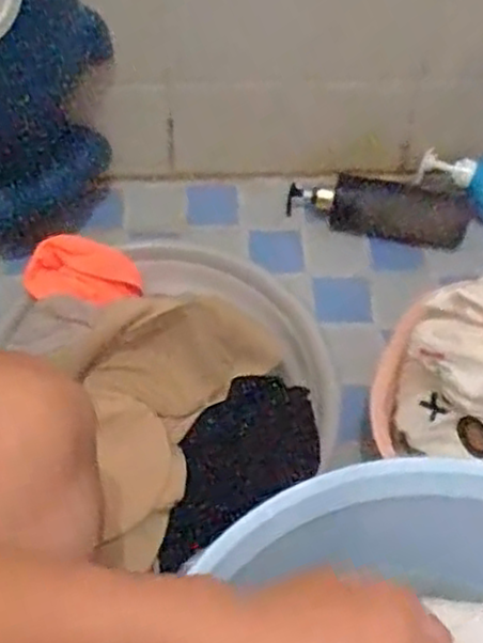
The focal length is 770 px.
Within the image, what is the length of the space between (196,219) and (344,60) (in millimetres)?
270

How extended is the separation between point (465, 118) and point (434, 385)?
431 mm

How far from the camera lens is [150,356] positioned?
727mm

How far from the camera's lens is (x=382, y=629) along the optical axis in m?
0.37

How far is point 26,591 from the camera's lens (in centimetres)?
37.7

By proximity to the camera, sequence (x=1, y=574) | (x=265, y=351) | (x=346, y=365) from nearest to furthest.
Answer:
(x=1, y=574) < (x=265, y=351) < (x=346, y=365)

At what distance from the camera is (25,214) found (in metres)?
1.04

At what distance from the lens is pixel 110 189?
103.0 cm

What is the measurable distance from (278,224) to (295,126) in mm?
130

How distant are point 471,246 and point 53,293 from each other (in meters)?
0.53

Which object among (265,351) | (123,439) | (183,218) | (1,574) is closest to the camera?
(1,574)

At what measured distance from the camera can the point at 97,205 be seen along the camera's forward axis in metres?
1.01

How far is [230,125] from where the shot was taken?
1.02 metres

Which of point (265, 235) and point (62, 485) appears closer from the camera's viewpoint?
point (62, 485)

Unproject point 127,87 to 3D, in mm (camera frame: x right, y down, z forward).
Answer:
(-141, -287, 938)

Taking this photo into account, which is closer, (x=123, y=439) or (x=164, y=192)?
(x=123, y=439)

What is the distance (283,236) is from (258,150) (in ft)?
0.40

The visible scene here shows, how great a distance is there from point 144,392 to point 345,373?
28.7 centimetres

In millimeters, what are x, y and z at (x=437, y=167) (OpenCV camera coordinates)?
(252, -201, 1038)

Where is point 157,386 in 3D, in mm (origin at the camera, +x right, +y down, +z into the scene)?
(-83, 63, 746)

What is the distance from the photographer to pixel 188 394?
0.77m

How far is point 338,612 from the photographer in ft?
1.22
